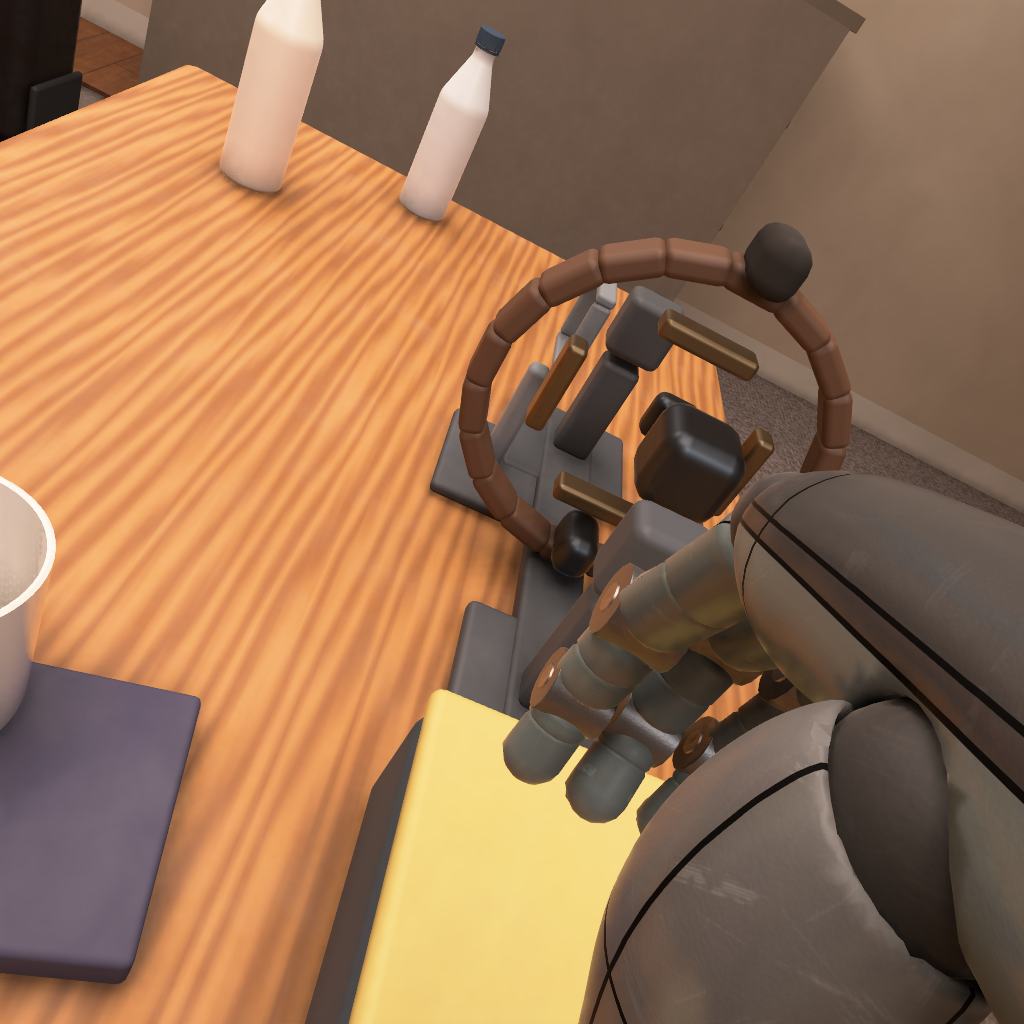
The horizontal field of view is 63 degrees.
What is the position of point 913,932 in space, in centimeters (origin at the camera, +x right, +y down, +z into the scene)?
(3.6, 3.8, 7.6)

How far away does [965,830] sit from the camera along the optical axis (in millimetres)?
70

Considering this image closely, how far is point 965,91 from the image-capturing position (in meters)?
2.822

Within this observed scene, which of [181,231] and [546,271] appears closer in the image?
[546,271]

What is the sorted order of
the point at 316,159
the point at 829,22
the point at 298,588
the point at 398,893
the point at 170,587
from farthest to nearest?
the point at 829,22 → the point at 316,159 → the point at 298,588 → the point at 170,587 → the point at 398,893

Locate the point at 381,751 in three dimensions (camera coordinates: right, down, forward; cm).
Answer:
(-7.4, 13.6, 47.5)

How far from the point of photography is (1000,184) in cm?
298.2

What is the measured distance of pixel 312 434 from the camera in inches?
25.51

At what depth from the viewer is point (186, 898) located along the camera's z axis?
1.235ft

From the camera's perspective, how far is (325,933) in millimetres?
392

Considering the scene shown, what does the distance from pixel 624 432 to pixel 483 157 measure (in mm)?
1922

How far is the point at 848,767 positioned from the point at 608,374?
64.4cm

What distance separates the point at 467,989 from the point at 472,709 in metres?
0.123

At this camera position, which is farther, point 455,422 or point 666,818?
point 455,422

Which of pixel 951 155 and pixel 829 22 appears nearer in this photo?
pixel 829 22

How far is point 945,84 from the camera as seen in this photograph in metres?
2.817

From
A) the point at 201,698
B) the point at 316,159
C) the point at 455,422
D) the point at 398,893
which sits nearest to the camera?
the point at 398,893

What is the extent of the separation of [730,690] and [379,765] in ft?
1.006

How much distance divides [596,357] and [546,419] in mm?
442

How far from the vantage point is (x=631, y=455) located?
0.850m

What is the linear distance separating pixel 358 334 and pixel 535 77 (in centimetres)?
192.6

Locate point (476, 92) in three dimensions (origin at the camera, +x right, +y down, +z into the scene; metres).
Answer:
(-0.040, -0.476, 0.952)

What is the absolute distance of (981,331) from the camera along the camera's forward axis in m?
3.306
